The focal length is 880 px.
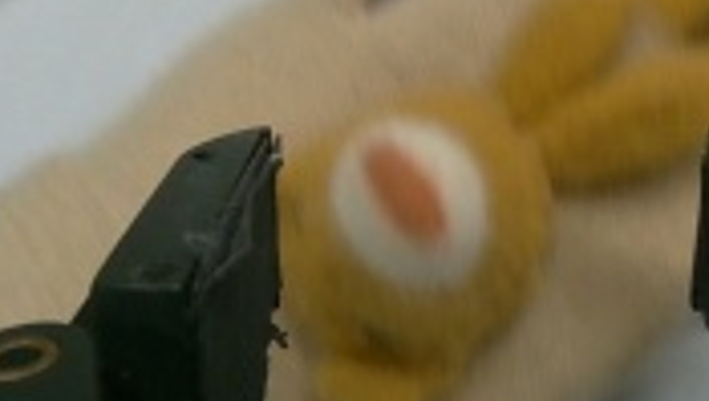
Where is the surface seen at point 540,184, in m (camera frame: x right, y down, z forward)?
(0.029, -0.003, 0.133)

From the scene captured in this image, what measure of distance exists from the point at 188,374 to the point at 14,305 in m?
0.10

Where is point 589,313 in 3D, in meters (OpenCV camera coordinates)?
(0.036, 0.017, 0.132)

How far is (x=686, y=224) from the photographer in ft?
0.42

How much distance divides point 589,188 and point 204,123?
2.80 inches

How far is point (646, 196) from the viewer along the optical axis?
13.4cm

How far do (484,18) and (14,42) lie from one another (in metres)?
0.10

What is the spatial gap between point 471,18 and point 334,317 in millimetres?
65

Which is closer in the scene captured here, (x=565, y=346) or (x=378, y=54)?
(x=565, y=346)

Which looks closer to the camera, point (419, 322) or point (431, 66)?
point (419, 322)

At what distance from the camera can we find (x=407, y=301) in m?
0.13

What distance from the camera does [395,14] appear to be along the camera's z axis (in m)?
0.17

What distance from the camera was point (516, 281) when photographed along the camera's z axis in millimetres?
130

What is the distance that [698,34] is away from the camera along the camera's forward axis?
5.95 inches

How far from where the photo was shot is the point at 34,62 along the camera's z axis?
17.9 centimetres

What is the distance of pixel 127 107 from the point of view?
0.559 ft

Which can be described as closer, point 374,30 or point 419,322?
point 419,322

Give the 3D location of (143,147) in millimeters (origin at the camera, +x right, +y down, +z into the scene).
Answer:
(-38, -10, 165)

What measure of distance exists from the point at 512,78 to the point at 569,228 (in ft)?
0.10

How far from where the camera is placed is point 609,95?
139 millimetres
